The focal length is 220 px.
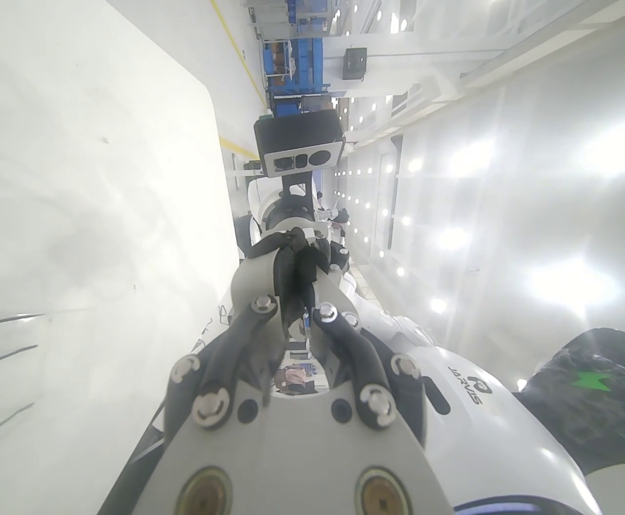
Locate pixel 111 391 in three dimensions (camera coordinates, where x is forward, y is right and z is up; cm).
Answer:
(28.9, -25.0, -18.1)

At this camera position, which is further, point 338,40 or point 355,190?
point 355,190

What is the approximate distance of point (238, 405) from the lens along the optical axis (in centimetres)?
6.4

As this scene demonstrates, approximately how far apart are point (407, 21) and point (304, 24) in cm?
220.0

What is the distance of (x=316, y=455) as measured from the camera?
0.054 m

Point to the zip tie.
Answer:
[293, 287]

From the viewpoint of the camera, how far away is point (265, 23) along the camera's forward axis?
384.8cm

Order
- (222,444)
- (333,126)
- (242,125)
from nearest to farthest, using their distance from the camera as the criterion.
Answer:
(222,444)
(333,126)
(242,125)

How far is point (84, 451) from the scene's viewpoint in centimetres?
25.1

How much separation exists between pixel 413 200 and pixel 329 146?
21.669ft

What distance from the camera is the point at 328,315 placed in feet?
0.301

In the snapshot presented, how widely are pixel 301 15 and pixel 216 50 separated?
2.724 metres

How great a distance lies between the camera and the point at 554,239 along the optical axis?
3319 mm

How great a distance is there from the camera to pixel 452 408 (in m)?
0.354

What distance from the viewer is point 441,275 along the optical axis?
5.139 m

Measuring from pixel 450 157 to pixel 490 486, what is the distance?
6022mm

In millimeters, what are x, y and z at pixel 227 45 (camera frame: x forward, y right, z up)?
(2712, -905, 2619)

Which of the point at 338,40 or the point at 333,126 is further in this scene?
the point at 338,40
